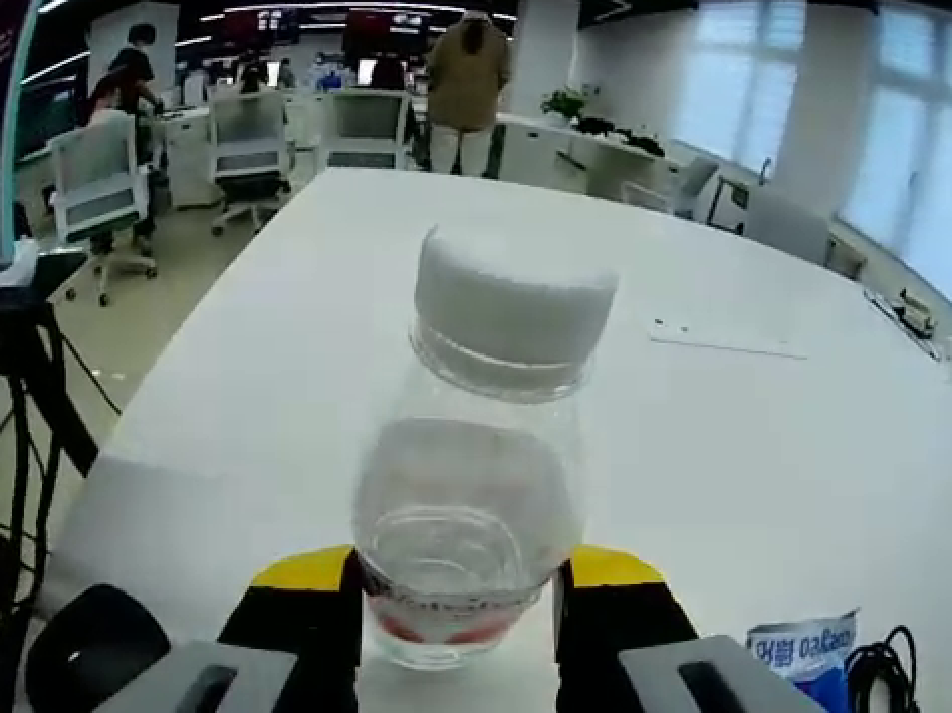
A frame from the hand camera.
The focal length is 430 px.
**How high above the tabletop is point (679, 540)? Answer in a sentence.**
Point (679, 540) is 0.0 centimeters above the tabletop.

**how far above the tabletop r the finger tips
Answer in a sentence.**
To bring its tips level with the tabletop, the hand must descend 8.2 centimeters.

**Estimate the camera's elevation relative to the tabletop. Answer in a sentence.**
The lens's height over the tabletop is 19.7 centimeters.

